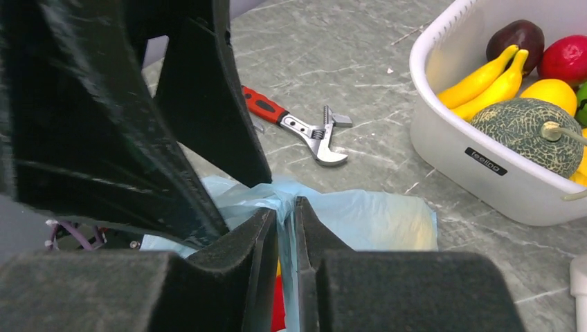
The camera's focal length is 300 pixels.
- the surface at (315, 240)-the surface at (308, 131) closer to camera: the surface at (315, 240)
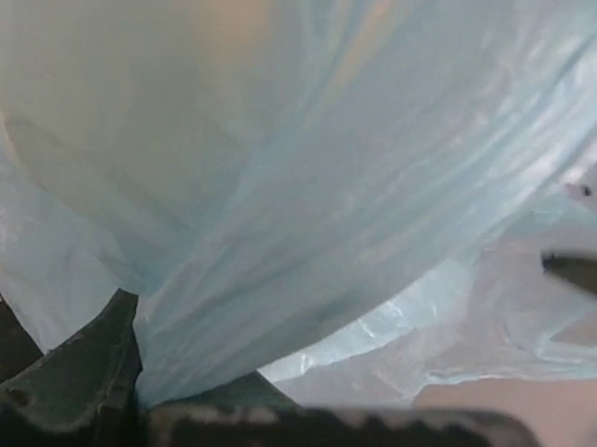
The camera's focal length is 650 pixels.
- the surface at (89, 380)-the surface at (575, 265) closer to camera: the surface at (89, 380)
